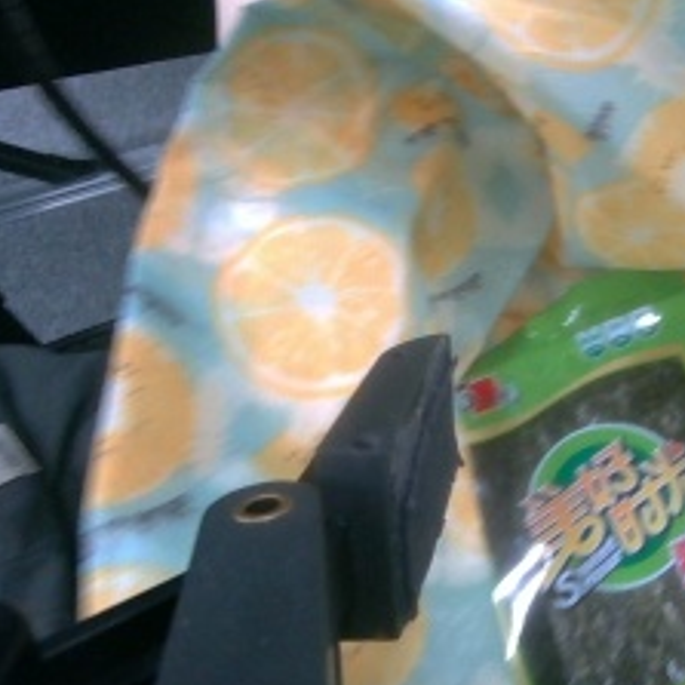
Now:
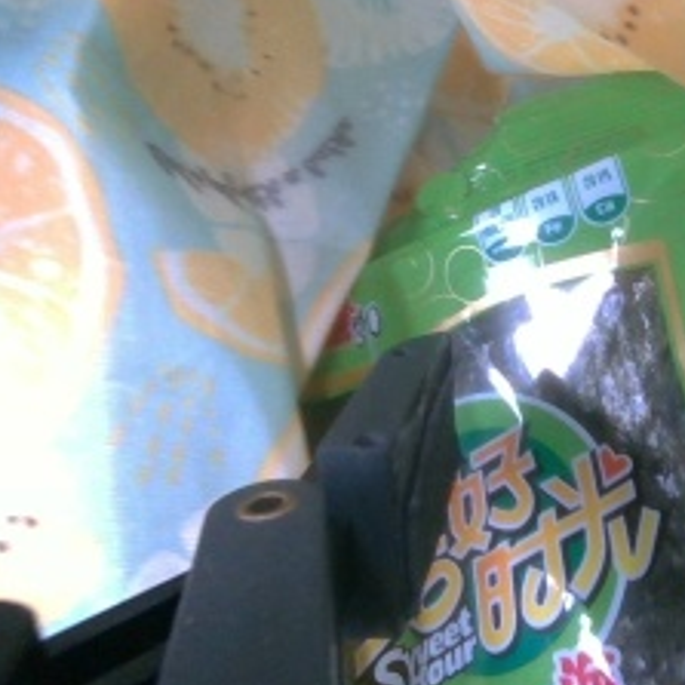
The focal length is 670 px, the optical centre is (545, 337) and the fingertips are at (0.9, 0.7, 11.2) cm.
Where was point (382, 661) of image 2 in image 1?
[560, 578]
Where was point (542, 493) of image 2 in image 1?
[641, 470]
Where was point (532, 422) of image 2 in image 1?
[626, 436]
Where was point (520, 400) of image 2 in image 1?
[616, 427]
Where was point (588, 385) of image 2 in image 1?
[650, 414]
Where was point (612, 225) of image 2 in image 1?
[653, 338]
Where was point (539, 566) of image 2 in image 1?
[649, 504]
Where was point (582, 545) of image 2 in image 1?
[670, 489]
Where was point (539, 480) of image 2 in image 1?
[637, 464]
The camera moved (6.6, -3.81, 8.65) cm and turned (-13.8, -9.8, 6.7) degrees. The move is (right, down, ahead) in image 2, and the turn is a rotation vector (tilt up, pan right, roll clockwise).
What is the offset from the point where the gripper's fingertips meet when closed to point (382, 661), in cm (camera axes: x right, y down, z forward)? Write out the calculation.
Same point in image 1: (560, 578)
Lens distortion: small
Corrected for the turn = (560, 578) rotated by (13.8, 9.8, -6.7) degrees = (691, 401)
Shift in x = 691 − 382 = 309 px
Pixels from centre = 691 − 545 = 146 px
Depth = (focal length × move right − pixels from centre × move ahead) ÷ shift = (670 × 6.6 − 146 × 8.65) ÷ 309 = (4422 − 1262.9) ÷ 309 = 3159.1 ÷ 309 = 10.2 cm
Right of the camera = (x − centre x) × depth ÷ focal length = (382 − 545) × 10.2 ÷ 670 = -2.5 cm
Down from the camera = (y − centre y) × depth ÷ focal length = (661 − 337) × 10.2 ÷ 670 = 4.9 cm
Offset = (right, down, depth) − fingertips = (-2.5, 4.9, 10.2) − (0.9, 0.7, 11.2) = (-3.4, 4.2, -1.0) cm
Between the fingers? no
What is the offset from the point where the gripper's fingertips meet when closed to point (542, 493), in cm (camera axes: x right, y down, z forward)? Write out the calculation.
Same point in image 1: (641, 470)
Lens distortion: small
Corrected for the turn = (641, 470) rotated by (13.8, 9.8, -6.7) degrees = (766, 290)
Shift in x = 766 − 542 = 224 px
Pixels from centre = 766 − 545 = 221 px
Depth = (focal length × move right − pixels from centre × move ahead) ÷ shift = (670 × 6.6 − 221 × 8.65) ÷ 224 = (4422 − 1911.65) ÷ 224 = 2510.35 ÷ 224 = 11.2 cm
Right of the camera = (x − centre x) × depth ÷ focal length = (542 − 545) × 11.2 ÷ 670 = -0.1 cm
Down from the camera = (y − centre y) × depth ÷ focal length = (493 − 337) × 11.2 ÷ 670 = 2.6 cm
Offset = (right, down, depth) − fingertips = (-0.1, 2.6, 11.2) − (0.9, 0.7, 11.2) = (-1.0, 1.9, 0.0) cm
Between the fingers? no
